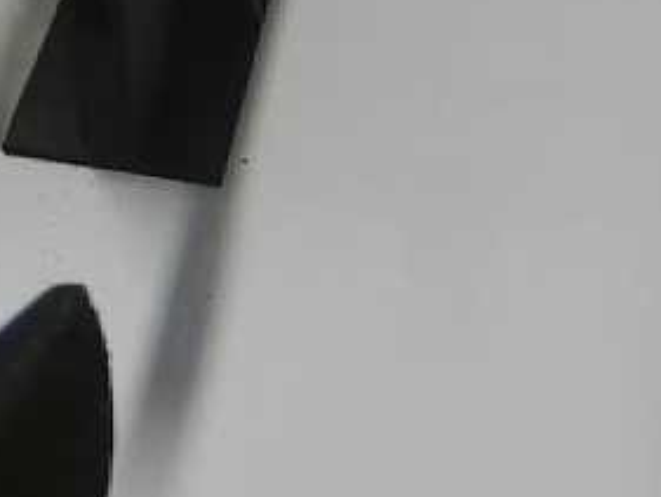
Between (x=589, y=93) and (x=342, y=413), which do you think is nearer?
(x=342, y=413)

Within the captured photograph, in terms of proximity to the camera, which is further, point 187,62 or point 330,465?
point 187,62

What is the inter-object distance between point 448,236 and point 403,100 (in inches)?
2.49

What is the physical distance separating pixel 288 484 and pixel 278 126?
136mm

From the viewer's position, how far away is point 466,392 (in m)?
0.378

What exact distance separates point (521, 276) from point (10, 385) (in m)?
0.318

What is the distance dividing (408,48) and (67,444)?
1.190 feet

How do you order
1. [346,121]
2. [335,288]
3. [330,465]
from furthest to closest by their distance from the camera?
[346,121], [335,288], [330,465]

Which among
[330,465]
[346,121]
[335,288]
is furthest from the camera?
[346,121]

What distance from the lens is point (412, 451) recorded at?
0.366 metres

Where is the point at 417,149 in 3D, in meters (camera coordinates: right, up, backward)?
(0.032, 0.037, -0.428)

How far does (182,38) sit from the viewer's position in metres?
0.432

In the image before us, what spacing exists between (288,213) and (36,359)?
308 millimetres

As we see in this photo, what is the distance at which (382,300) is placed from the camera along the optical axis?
393mm

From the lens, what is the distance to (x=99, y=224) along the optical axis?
0.402 m

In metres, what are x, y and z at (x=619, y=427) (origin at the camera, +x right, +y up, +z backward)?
(0.093, -0.057, -0.375)

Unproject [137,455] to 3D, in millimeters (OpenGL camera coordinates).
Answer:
(-57, -61, -360)

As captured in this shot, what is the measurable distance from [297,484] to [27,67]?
155 mm

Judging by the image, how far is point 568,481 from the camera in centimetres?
36.4

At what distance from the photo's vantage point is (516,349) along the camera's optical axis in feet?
1.270

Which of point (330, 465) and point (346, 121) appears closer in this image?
point (330, 465)

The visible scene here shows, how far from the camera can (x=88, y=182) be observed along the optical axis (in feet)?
1.348

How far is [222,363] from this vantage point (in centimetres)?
37.8
